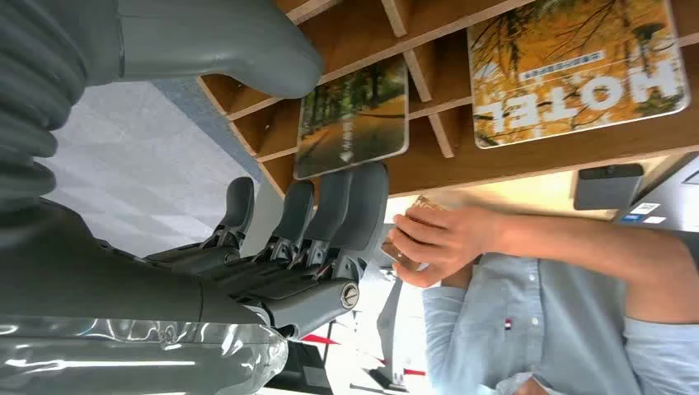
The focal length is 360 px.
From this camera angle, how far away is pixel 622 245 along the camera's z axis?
0.379 metres
